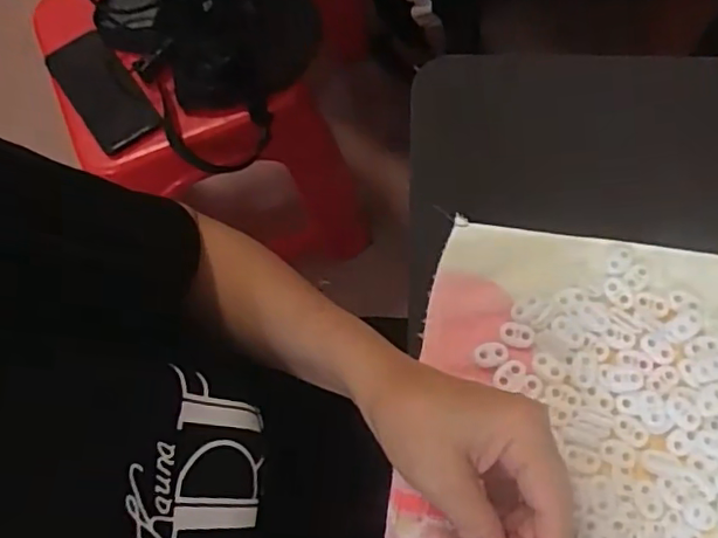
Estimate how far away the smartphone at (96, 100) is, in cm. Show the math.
Edge pixels: (68, 42), (137, 141)
Actual size across the view ≈ 15.1 cm
Apparent size = √((137 - 68)² + (141 - 42)²) = 121 px
Focal length ≈ 660 px
Distance = focal length × actual size / apparent size = 660 × 15.1 / 121 = 82.4 cm
